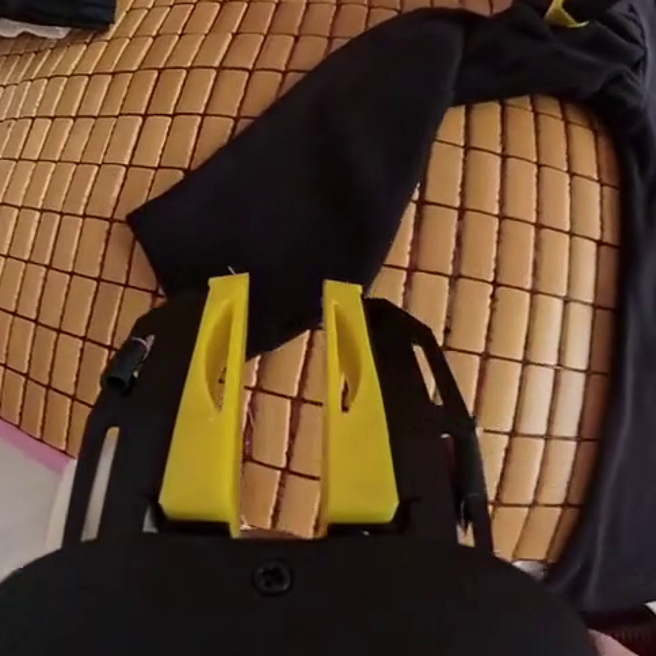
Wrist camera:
> What's the 3D distance the point at (x=579, y=110) to the point at (x=449, y=63)?
1) 32 centimeters
2) 13 centimeters
3) 51 centimeters
4) 20 centimeters
2)
> What is the distance between the point at (x=424, y=117) and the point at (x=185, y=233), measured point to point?
1) 12 centimeters
2) 19 centimeters
2)
> If I'm looking through this camera, how far away is the point at (x=526, y=453)?
1) 13 centimeters
2) 25 centimeters
3) 7 centimeters
2)
